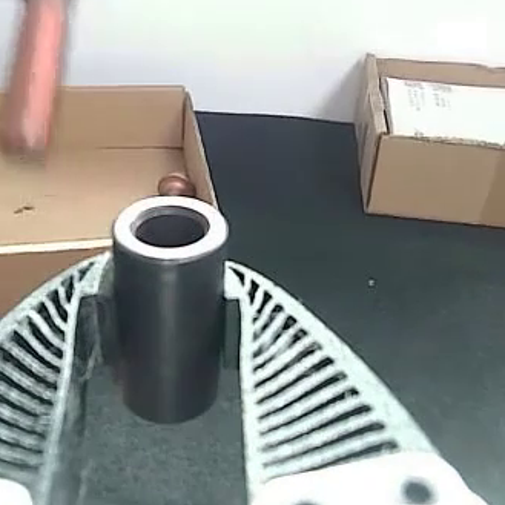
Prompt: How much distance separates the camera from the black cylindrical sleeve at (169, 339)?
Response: 12.2 cm

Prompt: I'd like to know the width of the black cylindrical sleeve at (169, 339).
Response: 2.1 cm

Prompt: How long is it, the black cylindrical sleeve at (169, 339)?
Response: 4.2 cm

